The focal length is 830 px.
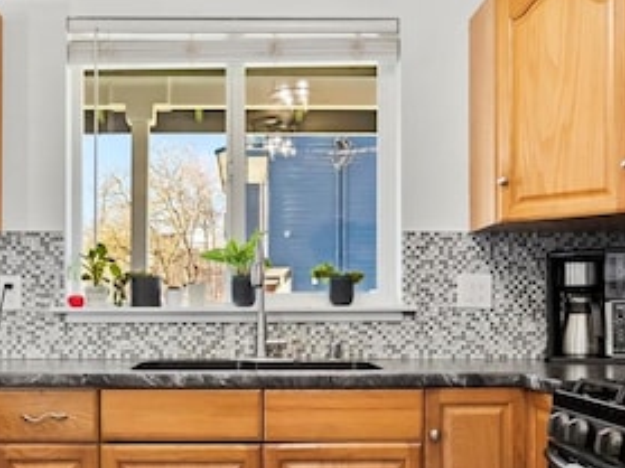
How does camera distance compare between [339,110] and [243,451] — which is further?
[339,110]

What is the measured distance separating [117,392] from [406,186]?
52.8 inches

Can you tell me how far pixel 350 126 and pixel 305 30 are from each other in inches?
15.5

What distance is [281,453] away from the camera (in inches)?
91.4

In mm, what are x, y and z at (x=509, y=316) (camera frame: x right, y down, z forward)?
(712, 305, 3029)

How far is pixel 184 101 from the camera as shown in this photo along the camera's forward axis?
126 inches

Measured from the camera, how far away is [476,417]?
2.37 metres

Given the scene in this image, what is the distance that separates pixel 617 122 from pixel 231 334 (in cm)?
145

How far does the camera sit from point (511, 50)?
8.94 feet

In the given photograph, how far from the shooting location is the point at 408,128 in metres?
3.12

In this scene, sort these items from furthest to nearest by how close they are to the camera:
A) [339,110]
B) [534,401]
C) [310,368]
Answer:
[339,110], [310,368], [534,401]

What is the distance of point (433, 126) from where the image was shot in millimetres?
3125

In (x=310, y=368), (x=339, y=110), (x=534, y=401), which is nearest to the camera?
(x=534, y=401)

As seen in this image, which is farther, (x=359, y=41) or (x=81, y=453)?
(x=359, y=41)

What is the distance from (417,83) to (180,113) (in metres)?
0.90

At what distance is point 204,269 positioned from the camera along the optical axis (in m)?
3.08

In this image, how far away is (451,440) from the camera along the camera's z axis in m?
2.36

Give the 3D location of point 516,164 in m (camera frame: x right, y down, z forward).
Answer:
(0.65, -0.22, 2.70)

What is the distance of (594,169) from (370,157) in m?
0.94

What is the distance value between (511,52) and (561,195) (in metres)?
0.50

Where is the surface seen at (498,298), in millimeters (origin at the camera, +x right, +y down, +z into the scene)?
(672, 240, 3034)

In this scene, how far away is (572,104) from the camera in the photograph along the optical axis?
8.45 feet
